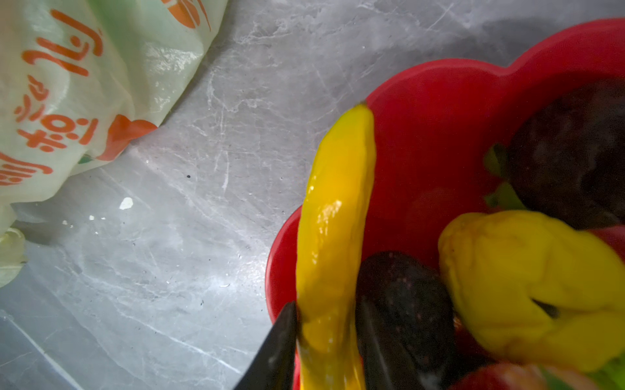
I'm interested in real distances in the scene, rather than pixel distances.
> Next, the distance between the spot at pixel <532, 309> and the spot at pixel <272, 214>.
Looks like 14.3 centimetres.
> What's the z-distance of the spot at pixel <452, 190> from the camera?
Approximately 14.2 centimetres.
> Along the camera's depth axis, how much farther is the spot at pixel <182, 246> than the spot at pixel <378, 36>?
Roughly 3.2 centimetres farther from the camera.
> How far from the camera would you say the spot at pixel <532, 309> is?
8.3 centimetres.
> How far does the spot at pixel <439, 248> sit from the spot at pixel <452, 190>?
Estimated: 4.5 centimetres.
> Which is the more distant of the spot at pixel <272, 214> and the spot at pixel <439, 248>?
It would be the spot at pixel <272, 214>.
